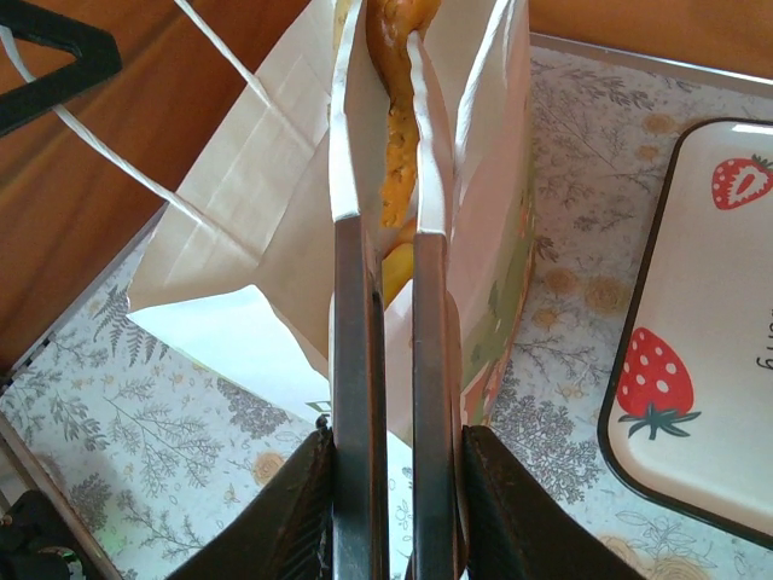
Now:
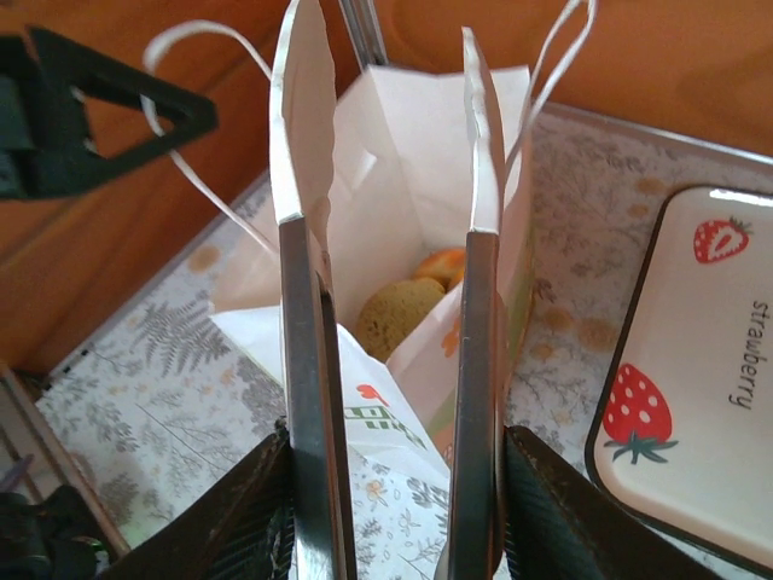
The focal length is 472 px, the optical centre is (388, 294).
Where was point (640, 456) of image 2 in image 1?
[659, 430]
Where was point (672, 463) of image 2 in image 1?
[694, 436]
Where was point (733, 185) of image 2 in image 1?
[755, 117]
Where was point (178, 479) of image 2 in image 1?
[154, 477]
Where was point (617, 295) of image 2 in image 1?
[627, 250]
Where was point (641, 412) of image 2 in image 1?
[659, 381]
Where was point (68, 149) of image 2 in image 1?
moved
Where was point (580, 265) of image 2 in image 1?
[584, 218]
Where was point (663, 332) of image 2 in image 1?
[680, 290]
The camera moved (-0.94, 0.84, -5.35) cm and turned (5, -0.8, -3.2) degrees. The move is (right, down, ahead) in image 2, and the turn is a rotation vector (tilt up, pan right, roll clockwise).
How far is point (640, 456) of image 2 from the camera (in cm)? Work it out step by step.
Match in image 1: (659, 430)
Lens distortion: small
With the camera's turn undone = (659, 430) rotated by (-5, 0.8, 3.2) degrees = (667, 493)
Shift in y = 493 - 456 = 37 px
Pixels from centre = 493 - 294 = 199 px
Depth = (focal length * move down - pixels from centre * move ahead) / shift = (472 * 0.84 - 199 * (-5.35)) / 37 = (396.48 - (-1064.65)) / 37 = 1461.13 / 37 = 39.5 cm
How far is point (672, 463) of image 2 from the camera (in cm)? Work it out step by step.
Match in image 1: (694, 436)
Lens distortion: small
With the camera's turn undone = (694, 436) rotated by (-5, 0.8, 3.2) degrees = (704, 502)
Shift in y = 502 - 463 = 39 px
Pixels from centre = 502 - 294 = 208 px
Depth = (focal length * move down - pixels from centre * move ahead) / shift = (472 * 0.84 - 208 * (-5.35)) / 39 = (396.48 - (-1112.8)) / 39 = 1509.28 / 39 = 38.7 cm
